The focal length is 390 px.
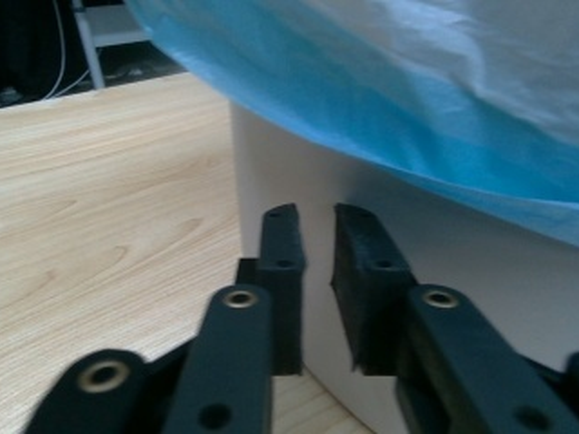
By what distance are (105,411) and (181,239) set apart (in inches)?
7.93

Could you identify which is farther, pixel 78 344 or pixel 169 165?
pixel 169 165

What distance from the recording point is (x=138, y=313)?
0.671ft

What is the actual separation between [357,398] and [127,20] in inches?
65.09

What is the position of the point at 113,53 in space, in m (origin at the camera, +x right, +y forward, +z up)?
(-0.802, 1.749, 0.744)

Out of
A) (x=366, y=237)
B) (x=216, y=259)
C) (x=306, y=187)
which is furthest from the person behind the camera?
(x=216, y=259)

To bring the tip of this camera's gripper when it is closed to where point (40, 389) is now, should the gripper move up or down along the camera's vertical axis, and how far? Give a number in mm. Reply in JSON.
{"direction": "down", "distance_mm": 70}

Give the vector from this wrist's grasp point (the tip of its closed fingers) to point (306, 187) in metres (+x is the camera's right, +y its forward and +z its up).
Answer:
(0.000, 0.013, 0.017)

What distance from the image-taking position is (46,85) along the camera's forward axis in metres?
1.570

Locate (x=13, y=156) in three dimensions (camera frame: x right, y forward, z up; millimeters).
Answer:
(-217, 300, 48)

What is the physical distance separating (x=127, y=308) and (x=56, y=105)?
0.840ft

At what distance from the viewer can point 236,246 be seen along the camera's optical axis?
0.245m

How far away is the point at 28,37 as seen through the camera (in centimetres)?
145.1

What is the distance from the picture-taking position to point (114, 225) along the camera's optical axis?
0.252 meters

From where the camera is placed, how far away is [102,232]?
247 mm

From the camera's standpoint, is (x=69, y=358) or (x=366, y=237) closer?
(x=366, y=237)

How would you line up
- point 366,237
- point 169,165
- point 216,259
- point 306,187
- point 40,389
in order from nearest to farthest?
point 366,237, point 306,187, point 40,389, point 216,259, point 169,165

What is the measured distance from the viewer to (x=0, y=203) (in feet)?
0.853

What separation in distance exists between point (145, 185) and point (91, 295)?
0.100 m

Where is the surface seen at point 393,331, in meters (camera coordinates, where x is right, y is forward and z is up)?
(0.021, 0.079, -0.023)

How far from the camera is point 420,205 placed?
9.4 cm

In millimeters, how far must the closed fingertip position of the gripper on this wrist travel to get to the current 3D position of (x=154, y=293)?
134

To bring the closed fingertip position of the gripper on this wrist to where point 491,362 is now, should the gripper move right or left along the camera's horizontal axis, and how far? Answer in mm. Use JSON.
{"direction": "right", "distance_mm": 23}

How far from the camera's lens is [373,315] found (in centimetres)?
7.8

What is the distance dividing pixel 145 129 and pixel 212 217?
13.4cm

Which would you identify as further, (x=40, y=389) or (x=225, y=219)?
(x=225, y=219)

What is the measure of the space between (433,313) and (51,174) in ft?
0.993
